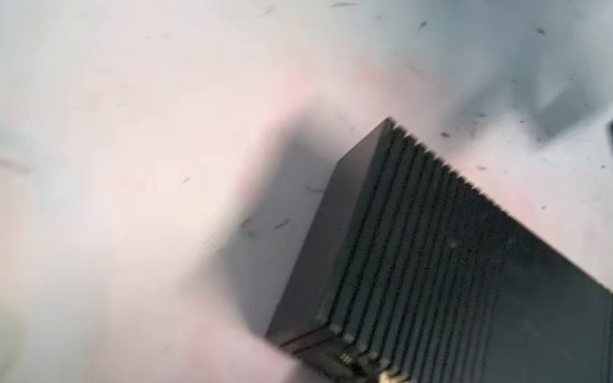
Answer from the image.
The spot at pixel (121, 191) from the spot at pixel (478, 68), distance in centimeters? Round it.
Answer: 18cm
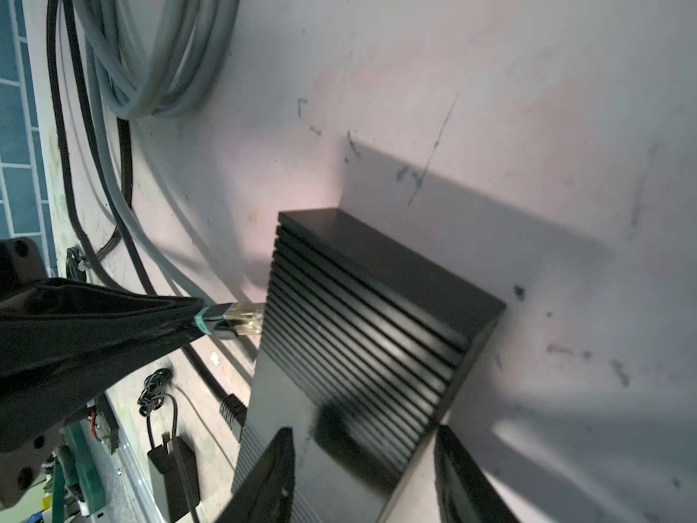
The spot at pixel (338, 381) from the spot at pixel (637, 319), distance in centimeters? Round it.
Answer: 7cm
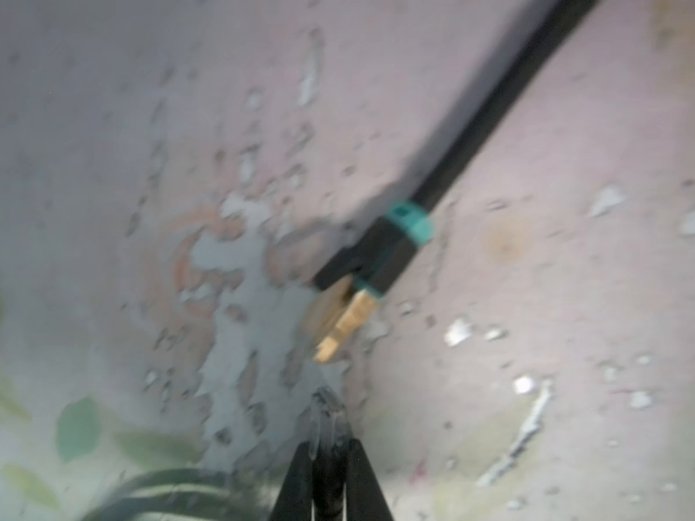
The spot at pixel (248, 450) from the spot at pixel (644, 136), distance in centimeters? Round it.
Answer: 14cm
